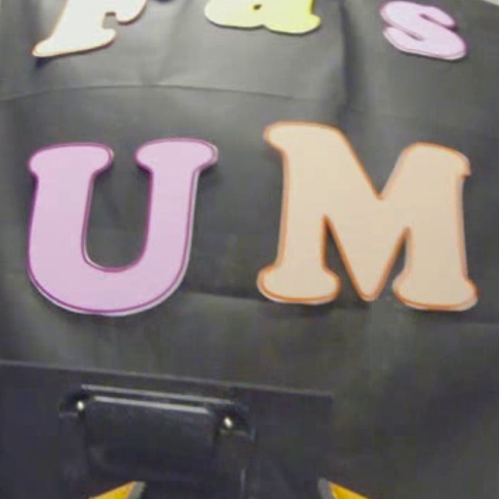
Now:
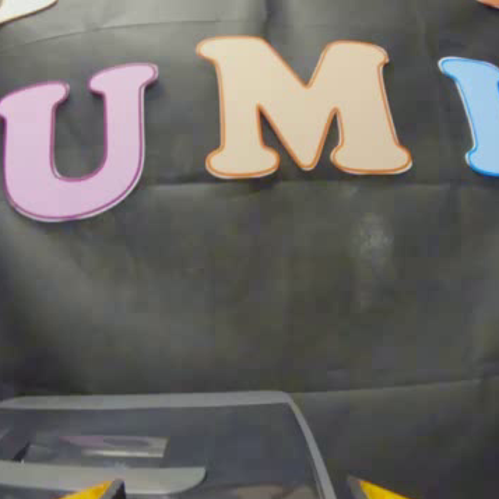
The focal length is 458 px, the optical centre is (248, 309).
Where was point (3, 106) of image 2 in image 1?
[37, 162]
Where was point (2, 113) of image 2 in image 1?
[34, 170]
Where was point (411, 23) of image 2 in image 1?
[495, 124]
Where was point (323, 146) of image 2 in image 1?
[388, 273]
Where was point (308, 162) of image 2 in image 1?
[369, 292]
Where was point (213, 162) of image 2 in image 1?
[265, 280]
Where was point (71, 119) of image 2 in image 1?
[111, 194]
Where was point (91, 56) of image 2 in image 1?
[143, 118]
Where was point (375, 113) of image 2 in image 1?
[447, 237]
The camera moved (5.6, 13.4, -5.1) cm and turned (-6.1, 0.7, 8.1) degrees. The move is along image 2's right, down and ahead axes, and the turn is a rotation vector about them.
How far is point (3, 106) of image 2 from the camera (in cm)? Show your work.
Same point in image 1: (37, 162)
Lens distortion: too large to triangulate
Estimated depth ≈ 66.8 cm
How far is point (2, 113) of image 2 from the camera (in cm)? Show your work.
Same point in image 1: (34, 170)
Lens distortion: too large to triangulate
Estimated depth ≈ 66.9 cm
